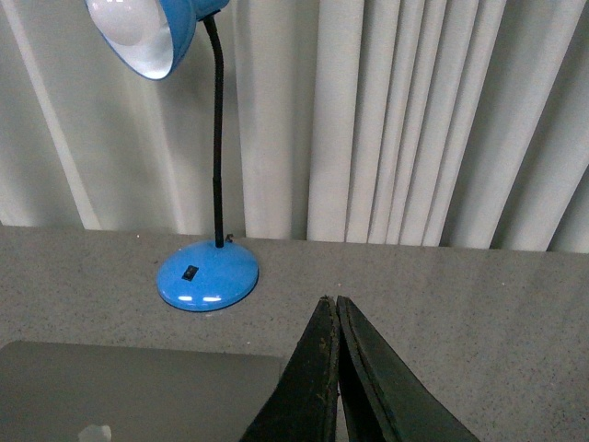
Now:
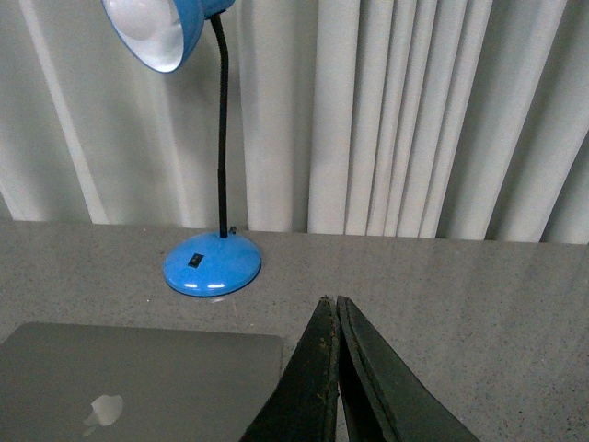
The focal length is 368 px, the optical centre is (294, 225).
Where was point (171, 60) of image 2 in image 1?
[161, 65]
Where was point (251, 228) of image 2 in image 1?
[249, 235]
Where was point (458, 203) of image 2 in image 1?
[463, 211]
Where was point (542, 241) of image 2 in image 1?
[549, 250]
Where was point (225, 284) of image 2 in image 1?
[220, 298]
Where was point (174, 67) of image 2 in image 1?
[165, 73]
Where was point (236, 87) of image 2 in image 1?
[233, 90]
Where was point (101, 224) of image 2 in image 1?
[93, 230]
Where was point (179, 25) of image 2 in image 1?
[167, 28]
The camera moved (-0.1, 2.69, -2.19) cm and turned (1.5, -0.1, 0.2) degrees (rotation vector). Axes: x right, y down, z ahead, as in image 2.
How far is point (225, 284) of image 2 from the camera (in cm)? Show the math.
Match in image 1: (220, 298)
Lens distortion: small
Without the rotation = (220, 298) rotated by (-1.5, 0.1, -0.2) degrees = (221, 308)
Disparity in y = 308 − 284 = 24 px
Pixels from centre = 308 − 225 = 83 px
Depth = (focal length × move down − pixels from centre × move ahead) ÷ disparity = (368 × 2.69 − 83 × (-2.19)) ÷ 24 = (989.92 − (-181.77)) ÷ 24 = 1171.69 ÷ 24 = 48.8 cm
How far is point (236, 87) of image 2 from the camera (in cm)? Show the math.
Match in image 1: (233, 90)
Lens distortion: small
Without the rotation = (233, 90) rotated by (-1.5, 0.1, -0.2) degrees = (234, 101)
Disparity in y = 101 − 87 = 14 px
Pixels from centre = 101 − 225 = -124 px
Depth = (focal length × move down − pixels from centre × move ahead) ÷ disparity = (368 × 2.69 − (-124) × (-2.19)) ÷ 14 = (989.92 − 271.56) ÷ 14 = 718.36 ÷ 14 = 51.3 cm
